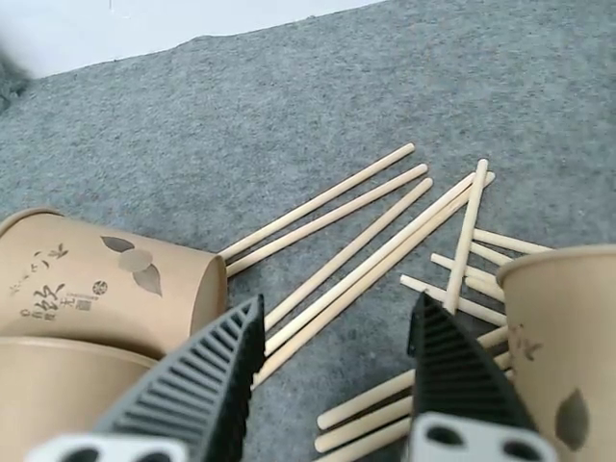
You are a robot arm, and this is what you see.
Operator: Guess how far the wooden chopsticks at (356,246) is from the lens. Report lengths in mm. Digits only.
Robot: 226
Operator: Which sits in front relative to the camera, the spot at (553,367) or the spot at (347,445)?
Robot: spot at (553,367)
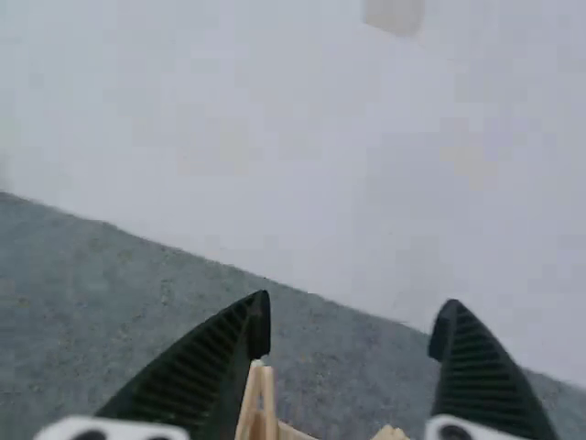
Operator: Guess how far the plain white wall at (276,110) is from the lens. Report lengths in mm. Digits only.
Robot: 467
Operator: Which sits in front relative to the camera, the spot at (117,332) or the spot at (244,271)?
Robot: spot at (117,332)
